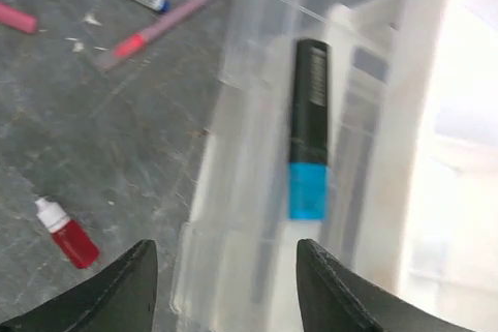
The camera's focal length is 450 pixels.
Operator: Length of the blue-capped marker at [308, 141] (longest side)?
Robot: Roughly 10.4 centimeters.
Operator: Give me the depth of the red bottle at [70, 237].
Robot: 32.3 centimeters.
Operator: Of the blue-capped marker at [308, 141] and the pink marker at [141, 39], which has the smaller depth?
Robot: Going with the blue-capped marker.
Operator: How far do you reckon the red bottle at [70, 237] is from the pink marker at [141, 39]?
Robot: Just about 16.3 centimeters.
